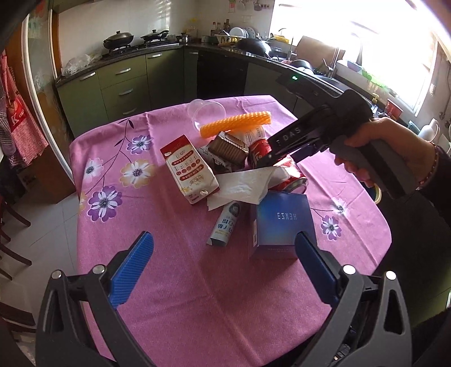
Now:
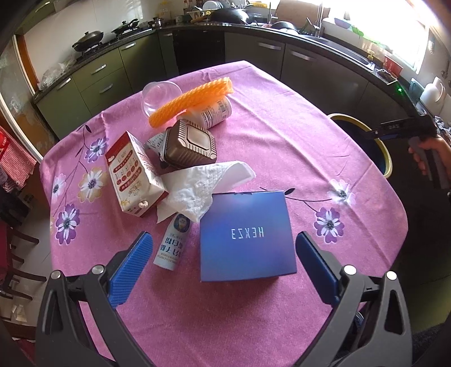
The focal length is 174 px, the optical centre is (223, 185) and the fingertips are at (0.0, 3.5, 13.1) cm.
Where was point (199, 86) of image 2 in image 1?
[248, 114]
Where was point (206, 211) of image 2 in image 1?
[262, 198]
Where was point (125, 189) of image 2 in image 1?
[186, 179]
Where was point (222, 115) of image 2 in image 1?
[257, 139]
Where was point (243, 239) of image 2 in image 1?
[285, 219]
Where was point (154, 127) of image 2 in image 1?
[203, 137]
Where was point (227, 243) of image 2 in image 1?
[275, 221]
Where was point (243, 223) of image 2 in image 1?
[284, 210]
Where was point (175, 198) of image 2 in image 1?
[231, 191]
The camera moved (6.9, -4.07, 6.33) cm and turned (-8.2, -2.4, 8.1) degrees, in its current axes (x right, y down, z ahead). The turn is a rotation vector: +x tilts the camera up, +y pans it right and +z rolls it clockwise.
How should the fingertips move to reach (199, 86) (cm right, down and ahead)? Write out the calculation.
In image 1: (248, 114)
Lens distortion: too large to triangulate
Depth ≈ 21.1 cm
Right of the camera ≈ -3.3 cm
Down from the camera ≈ -13.6 cm
From the fingertips = (right, down, depth) - fingertips = (-3.3, -13.6, 21.1) - (0.0, 3.5, 13.1) = (-3.3, -17.1, 8.0) cm
If I closed now, would that point be between the fingertips? no
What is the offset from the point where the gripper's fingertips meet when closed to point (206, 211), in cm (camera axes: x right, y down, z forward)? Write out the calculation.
In image 1: (262, 198)
Lens distortion: small
Without the rotation = (262, 198) rotated by (8.2, 2.4, -8.1) degrees = (269, 167)
Parallax in x = 269 - 206 = 63 px
Pixels from centre = 269 - 223 = 46 px
Depth = (focal length × move right - pixels from centre × move ahead) / parallax = (174 × 6.9 - 46 × 6.33) / 63 = (1200.6 - 291.18) / 63 = 909.42 / 63 = 14.4 cm
Right of the camera = (x - centre x) × depth / focal length = (206 - 223) × 14.4 / 174 = -1.4 cm
Down from the camera = (y - centre y) × depth / focal length = (211 - 185) × 14.4 / 174 = 2.2 cm
From the fingertips = (right, down, depth) - fingertips = (-1.4, 2.2, 14.4) - (0.0, 3.5, 13.1) = (-1.4, -1.3, 1.3) cm
If I closed now, would that point be between the fingertips? no
